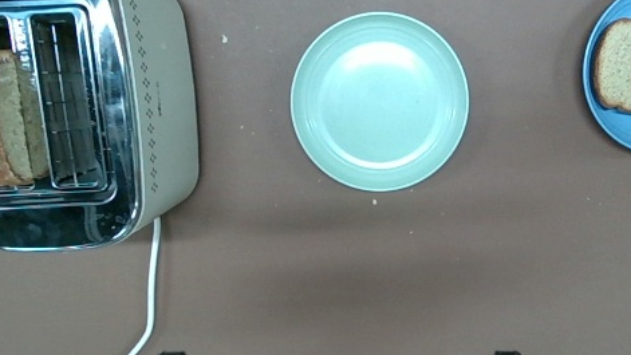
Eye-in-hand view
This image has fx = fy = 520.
Q: Is the width of the blue plate at column 378, row 93 small enough for fingers that open to 41 cm?
A: Yes.
Q: How do I get the blue plate at column 378, row 93 to the location of the toaster at column 95, row 34? Answer in camera directions: left/right, up/down, forward/back. Use centimetres. Positive means right and up and forward.
A: [-22.3, +2.0, -18.6]
